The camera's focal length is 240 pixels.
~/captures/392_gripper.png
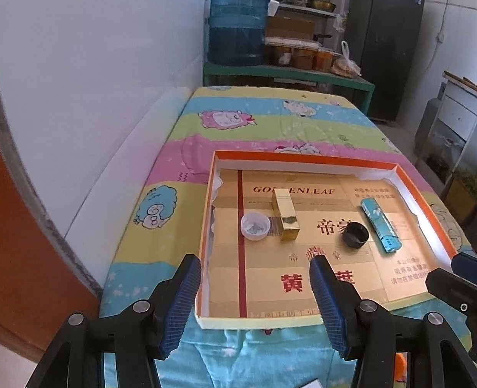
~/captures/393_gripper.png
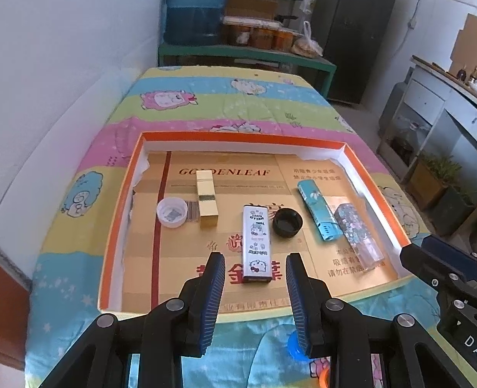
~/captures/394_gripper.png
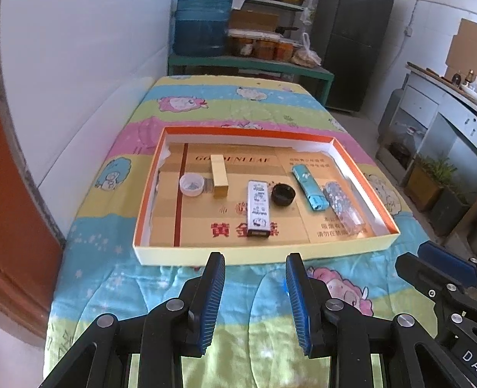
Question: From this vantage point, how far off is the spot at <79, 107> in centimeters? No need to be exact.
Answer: 24

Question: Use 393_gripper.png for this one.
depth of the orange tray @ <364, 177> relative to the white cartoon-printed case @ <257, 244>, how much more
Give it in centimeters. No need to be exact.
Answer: 8

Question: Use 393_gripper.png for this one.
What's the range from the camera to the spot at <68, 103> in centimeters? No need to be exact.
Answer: 24

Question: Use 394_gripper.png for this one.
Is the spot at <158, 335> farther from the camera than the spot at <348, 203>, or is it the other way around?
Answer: spot at <348, 203>

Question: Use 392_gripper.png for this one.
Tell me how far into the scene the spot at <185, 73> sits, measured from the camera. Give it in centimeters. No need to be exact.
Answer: 57

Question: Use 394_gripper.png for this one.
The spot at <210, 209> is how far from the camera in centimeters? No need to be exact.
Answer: 28

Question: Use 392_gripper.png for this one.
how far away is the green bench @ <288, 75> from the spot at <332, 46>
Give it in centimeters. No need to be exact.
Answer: 124

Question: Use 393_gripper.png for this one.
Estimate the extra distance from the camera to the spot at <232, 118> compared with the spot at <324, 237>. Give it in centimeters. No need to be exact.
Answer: 17

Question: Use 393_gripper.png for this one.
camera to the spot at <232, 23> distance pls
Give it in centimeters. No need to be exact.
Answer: 85

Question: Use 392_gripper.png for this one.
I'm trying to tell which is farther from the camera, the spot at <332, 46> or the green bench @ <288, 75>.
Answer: spot at <332, 46>

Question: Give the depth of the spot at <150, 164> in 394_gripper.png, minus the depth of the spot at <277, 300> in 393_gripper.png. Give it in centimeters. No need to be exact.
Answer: 15

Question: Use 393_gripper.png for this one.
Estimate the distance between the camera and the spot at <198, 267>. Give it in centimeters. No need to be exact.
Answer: 20

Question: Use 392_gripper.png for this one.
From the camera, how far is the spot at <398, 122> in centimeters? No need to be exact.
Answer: 198

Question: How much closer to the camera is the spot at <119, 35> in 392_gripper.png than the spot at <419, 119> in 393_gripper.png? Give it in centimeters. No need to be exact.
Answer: 93

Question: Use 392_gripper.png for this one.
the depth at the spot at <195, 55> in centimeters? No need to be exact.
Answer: 68

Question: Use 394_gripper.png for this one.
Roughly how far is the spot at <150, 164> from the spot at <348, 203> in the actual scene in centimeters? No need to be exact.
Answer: 29

